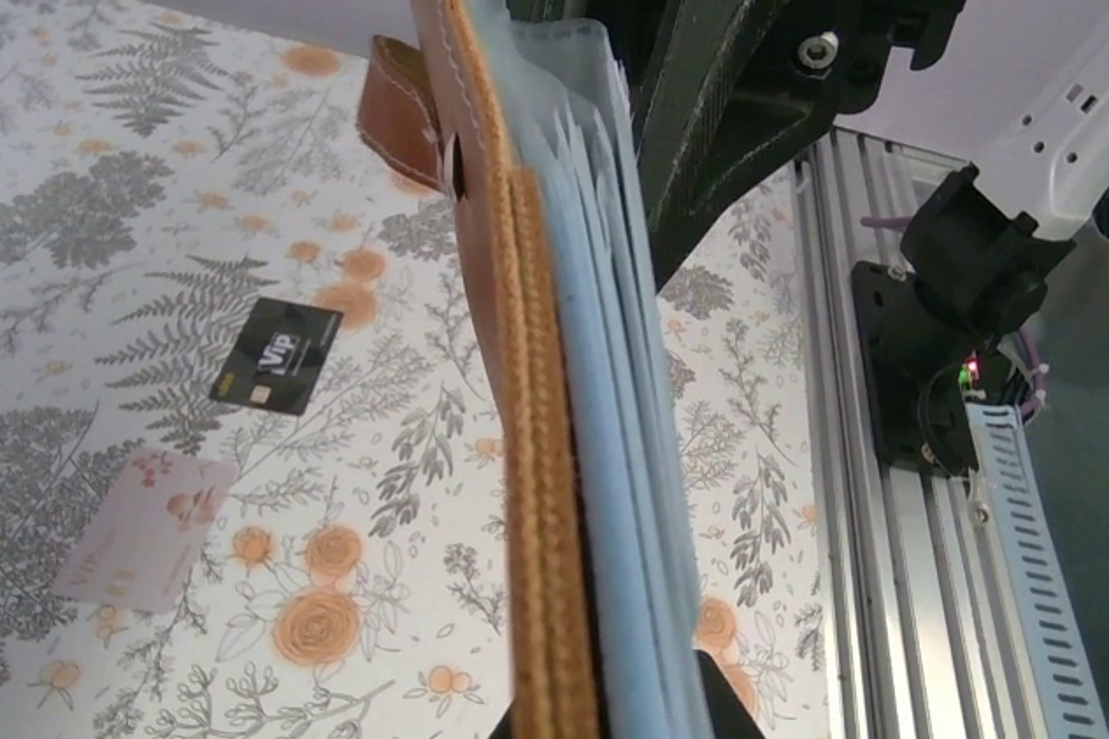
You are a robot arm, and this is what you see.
To be horizontally centred in the photo, the black card at (269, 376) would need to move right.
Answer: to be horizontally centred in the photo, the pale pink card at (128, 562) moves right.
In image terms, the vertical direction the black card at (269, 376) must move to reach the pale pink card at (128, 562) is down.
